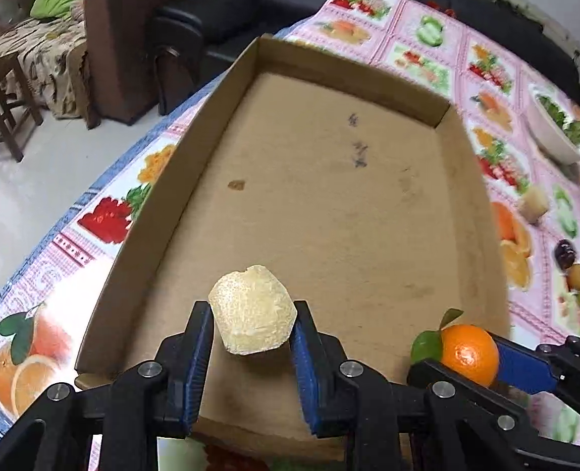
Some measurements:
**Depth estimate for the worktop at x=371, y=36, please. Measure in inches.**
approximately 15.1in

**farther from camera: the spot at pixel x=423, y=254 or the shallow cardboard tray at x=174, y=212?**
the spot at pixel x=423, y=254

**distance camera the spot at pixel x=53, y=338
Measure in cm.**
approximately 12.3cm

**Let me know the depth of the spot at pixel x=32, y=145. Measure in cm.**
approximately 113.9cm

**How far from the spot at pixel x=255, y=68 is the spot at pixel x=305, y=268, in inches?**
approximately 8.0in

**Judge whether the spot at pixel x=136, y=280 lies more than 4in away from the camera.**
yes

